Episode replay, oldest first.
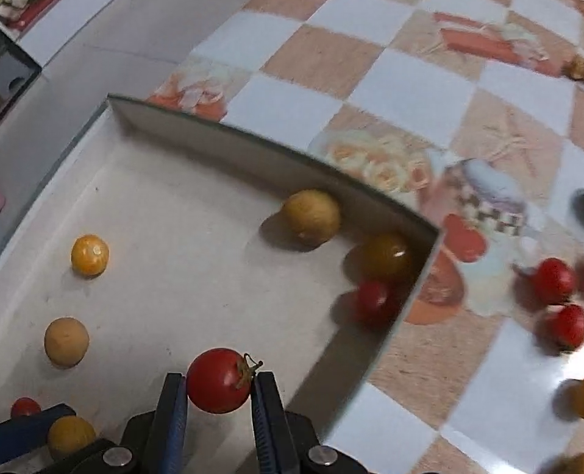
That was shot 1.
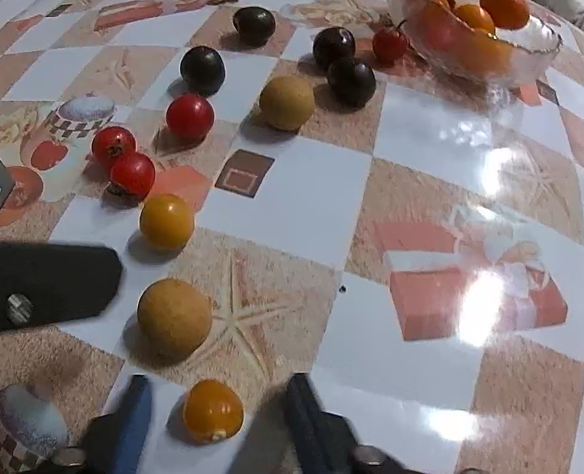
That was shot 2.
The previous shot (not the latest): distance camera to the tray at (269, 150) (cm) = 17.5
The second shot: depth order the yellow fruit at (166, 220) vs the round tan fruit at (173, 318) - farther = yellow fruit
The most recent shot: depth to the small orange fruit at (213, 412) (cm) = 10.5
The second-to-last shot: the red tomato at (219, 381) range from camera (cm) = 10.7
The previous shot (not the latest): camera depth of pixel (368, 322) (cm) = 15.3
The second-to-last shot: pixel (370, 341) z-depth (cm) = 16.0
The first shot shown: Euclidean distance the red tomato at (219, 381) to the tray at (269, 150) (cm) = 11.0
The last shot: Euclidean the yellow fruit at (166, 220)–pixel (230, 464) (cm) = 9.3
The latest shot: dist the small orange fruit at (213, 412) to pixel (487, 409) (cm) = 10.6
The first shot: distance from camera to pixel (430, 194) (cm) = 18.6
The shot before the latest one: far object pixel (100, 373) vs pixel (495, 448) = pixel (100, 373)
